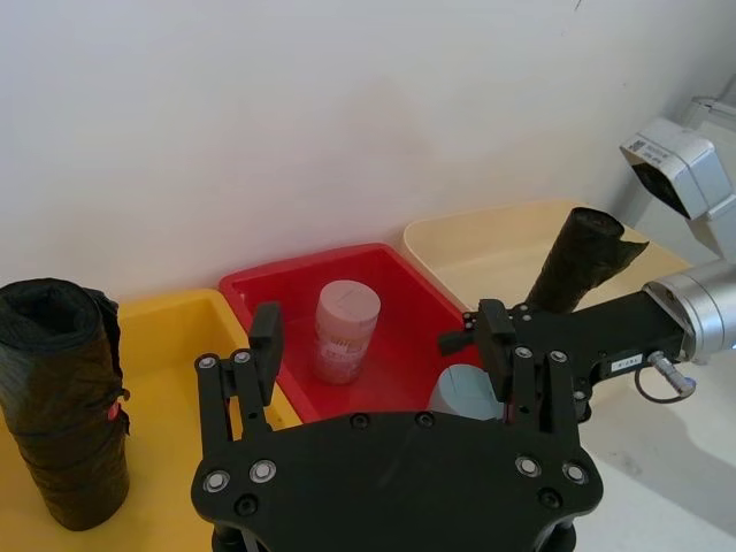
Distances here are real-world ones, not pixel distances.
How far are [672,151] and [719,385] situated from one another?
21.33 inches

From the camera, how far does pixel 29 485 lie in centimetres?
27.7

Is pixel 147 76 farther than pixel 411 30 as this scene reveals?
No

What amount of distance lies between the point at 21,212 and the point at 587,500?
308 millimetres

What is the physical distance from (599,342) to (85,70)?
1.053ft

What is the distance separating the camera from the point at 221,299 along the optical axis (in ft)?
1.199

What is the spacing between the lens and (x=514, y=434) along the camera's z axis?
111mm

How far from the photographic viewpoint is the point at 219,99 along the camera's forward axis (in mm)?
290

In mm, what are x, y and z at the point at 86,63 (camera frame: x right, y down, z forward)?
(-147, -112, 235)

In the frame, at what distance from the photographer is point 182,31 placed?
25.3 cm

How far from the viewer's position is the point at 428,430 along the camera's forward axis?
0.111m

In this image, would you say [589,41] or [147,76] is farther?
[589,41]

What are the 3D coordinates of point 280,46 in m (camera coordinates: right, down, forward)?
(-0.057, -0.152, 0.297)

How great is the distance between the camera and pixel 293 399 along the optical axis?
12.09 inches

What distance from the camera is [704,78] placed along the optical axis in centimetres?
87.6

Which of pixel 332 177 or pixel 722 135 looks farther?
pixel 722 135

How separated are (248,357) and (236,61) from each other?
0.697 feet
